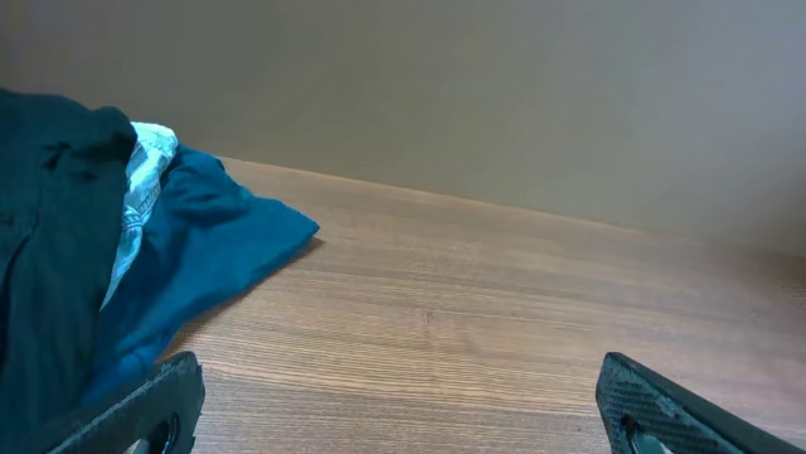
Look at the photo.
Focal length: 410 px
to get centred horizontally in the frame, the dark fabric seen at (66, 143) needs to go right.
Horizontally, the gripper falls on this side of the blue cloth seen at (222, 235) in the photo: right
Sliding the blue cloth seen at (222, 235) over to the dark fabric seen at (66, 143) would move it in the image in this vertical direction: up.
